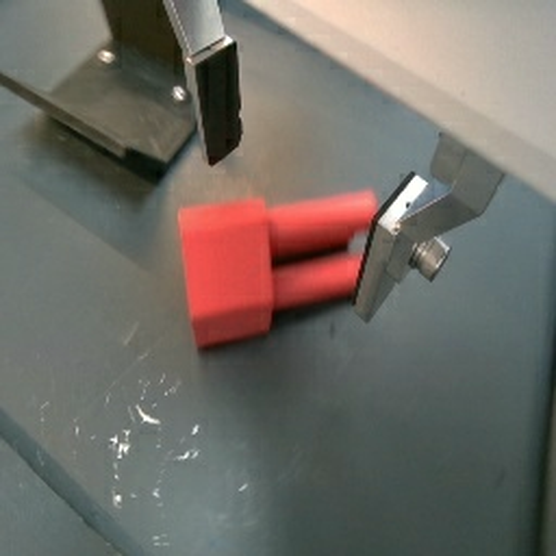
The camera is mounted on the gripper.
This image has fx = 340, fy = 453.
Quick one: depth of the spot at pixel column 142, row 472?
Depth: 0.159m.
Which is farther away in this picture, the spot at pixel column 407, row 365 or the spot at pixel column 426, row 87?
The spot at pixel column 407, row 365, by depth.
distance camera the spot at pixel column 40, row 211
I'd say 0.225m.
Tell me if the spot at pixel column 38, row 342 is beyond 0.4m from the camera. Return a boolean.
false
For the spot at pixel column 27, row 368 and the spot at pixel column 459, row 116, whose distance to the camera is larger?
The spot at pixel column 27, row 368, by depth.
